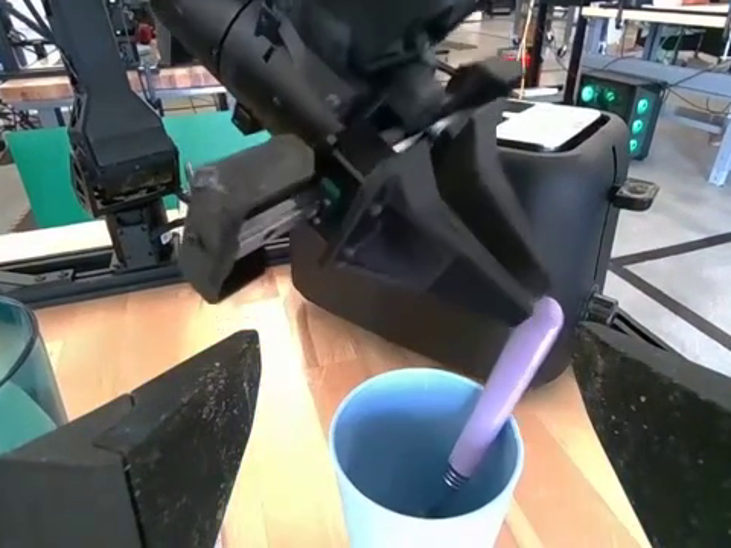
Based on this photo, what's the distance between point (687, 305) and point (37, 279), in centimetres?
202.6 cm
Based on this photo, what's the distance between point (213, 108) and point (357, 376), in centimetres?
152.4 cm
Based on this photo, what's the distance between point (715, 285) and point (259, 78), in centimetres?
224.3 cm
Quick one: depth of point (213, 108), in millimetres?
1668 mm
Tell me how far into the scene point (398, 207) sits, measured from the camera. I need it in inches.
6.8 in
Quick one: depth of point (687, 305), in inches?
71.6 in
